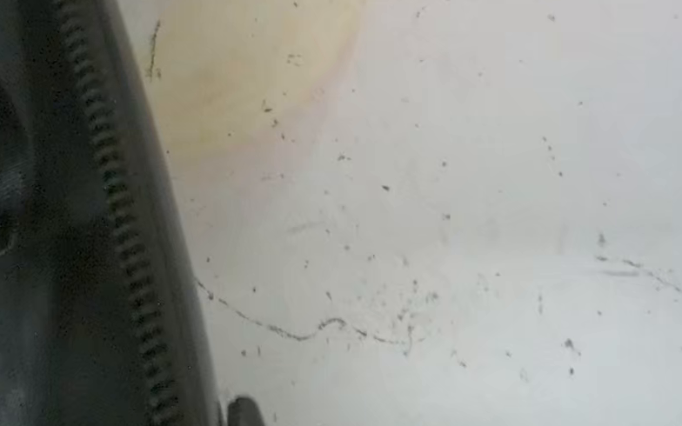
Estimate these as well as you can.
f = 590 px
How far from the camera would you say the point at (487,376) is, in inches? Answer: 7.8 in.
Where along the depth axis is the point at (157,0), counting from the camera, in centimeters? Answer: 17.8 cm.
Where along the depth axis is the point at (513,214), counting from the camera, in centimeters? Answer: 20.1 cm.
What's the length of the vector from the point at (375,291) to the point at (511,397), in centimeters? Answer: 4.7 cm.
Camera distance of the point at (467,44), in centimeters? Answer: 19.9 cm.
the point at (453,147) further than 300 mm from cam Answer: No.
